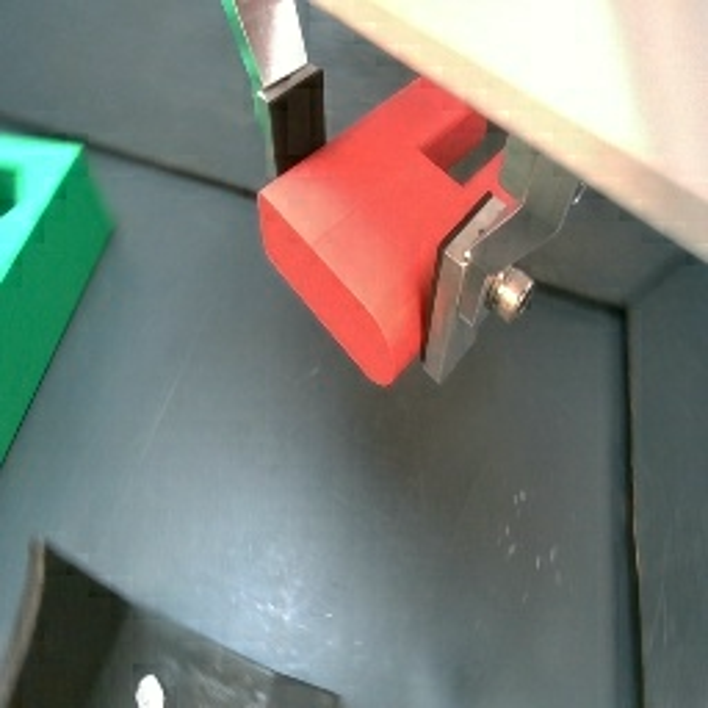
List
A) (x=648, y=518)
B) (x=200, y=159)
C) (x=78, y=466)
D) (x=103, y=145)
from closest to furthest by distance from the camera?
(x=648, y=518), (x=78, y=466), (x=200, y=159), (x=103, y=145)

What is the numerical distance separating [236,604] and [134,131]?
27.5 centimetres

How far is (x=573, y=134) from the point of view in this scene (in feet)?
0.22

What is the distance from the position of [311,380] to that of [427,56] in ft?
0.61

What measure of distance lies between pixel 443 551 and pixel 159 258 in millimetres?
230

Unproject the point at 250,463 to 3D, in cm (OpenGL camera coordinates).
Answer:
(-5.1, -4.4, -23.1)

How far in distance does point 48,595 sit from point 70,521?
0.280ft

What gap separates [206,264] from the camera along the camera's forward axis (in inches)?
11.49

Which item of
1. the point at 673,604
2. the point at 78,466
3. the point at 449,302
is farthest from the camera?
the point at 78,466

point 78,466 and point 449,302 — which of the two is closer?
point 449,302

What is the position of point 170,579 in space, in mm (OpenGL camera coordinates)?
(-84, -81, -206)

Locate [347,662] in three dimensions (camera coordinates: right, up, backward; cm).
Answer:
(0.1, -10.3, -19.1)

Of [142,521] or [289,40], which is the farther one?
[142,521]

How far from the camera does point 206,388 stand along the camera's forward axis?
0.25 metres

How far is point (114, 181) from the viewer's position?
0.33 meters

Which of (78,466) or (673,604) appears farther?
(78,466)

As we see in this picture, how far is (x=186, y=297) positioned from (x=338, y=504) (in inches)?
5.66

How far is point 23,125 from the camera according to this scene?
354 mm

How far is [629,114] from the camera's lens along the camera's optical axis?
6.0 centimetres

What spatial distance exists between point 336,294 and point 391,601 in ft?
0.41

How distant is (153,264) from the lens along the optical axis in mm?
292

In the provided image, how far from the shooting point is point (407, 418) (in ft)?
0.80

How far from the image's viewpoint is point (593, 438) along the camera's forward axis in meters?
0.24
